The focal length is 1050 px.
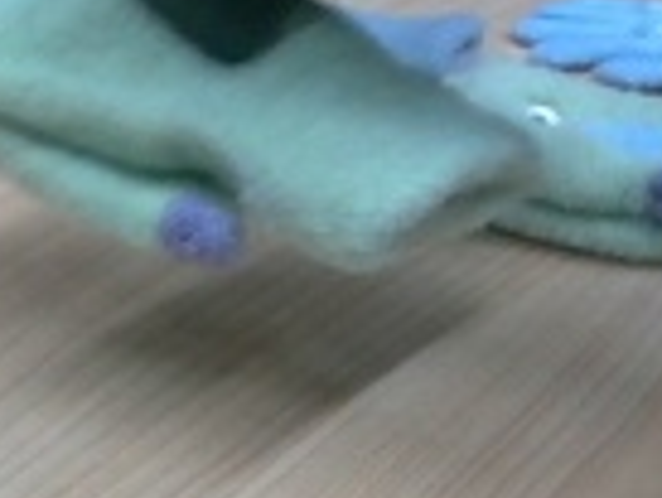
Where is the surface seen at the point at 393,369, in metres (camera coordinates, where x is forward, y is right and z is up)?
(0.240, 0.013, -0.027)

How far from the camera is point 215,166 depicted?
0.193 metres

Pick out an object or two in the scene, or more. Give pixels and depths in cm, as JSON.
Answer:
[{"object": "green glove", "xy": [215, 128], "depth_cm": 19.2}]

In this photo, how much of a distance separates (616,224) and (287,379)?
10.2 cm

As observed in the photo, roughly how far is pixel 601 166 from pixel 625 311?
0.134 feet

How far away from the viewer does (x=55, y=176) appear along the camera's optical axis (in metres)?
0.199

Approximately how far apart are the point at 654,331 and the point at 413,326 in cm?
5.5

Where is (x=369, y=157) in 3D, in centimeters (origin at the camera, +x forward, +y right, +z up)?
(19.3, 0.6, 1.6)

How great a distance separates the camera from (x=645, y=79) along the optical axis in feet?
1.224

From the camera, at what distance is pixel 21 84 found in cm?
19.4

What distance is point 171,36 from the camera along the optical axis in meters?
0.199

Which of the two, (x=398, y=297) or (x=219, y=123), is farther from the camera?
(x=398, y=297)

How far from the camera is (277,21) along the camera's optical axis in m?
0.195

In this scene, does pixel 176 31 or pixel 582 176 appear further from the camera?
pixel 582 176

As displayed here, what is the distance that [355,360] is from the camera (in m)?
0.241

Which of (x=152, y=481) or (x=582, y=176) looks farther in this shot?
(x=582, y=176)

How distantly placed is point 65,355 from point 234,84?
80 millimetres

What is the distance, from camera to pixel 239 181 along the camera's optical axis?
0.193 m
